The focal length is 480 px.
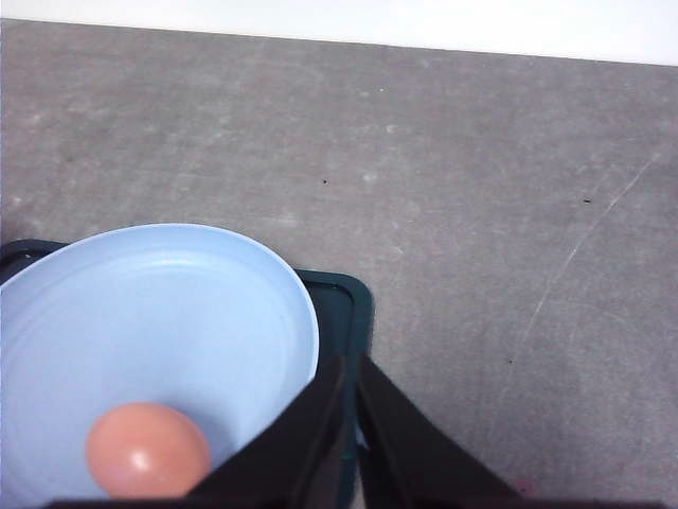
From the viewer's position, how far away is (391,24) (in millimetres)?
594

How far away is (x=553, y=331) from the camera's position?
31.7cm

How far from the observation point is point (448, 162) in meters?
0.444

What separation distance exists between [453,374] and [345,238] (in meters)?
0.134

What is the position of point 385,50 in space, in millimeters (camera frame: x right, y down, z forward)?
(46, -255, 605)

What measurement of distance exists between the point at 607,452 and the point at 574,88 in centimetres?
43.2

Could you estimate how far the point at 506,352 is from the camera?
0.304m

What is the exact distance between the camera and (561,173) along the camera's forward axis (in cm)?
43.9

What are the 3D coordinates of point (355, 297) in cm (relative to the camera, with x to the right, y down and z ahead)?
(0.5, 3.0, 32.0)

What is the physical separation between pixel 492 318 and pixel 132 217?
0.918 feet

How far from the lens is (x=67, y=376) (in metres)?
0.273

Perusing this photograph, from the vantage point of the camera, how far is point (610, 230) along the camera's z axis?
387 millimetres

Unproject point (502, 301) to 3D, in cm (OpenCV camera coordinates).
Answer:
(10.7, 3.3, 33.3)

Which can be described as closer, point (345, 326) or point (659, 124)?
point (345, 326)

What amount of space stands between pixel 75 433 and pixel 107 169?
24.5 centimetres

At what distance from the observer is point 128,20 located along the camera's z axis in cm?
61.8

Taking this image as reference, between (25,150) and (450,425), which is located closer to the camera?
(450,425)

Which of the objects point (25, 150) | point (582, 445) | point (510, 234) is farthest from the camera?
point (25, 150)

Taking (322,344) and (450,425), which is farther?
(322,344)

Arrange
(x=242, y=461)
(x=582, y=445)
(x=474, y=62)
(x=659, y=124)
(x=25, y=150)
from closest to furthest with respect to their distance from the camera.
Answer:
(x=242, y=461) → (x=582, y=445) → (x=25, y=150) → (x=659, y=124) → (x=474, y=62)

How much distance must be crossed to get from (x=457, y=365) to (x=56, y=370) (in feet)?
0.769

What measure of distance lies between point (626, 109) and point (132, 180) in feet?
1.665

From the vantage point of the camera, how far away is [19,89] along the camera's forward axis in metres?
0.506
